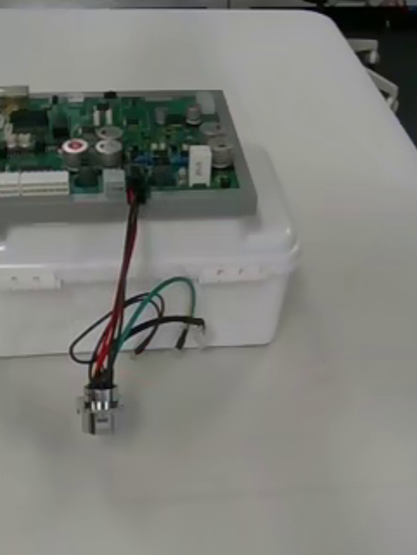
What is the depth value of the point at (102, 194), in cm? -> 46.2 cm.
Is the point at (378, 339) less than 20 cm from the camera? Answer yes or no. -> No.
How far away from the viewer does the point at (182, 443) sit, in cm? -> 48.7 cm.
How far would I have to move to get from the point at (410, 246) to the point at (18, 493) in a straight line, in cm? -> 45.5 cm.
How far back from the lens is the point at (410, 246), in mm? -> 699 mm.
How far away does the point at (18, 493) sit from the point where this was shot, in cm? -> 44.6 cm.
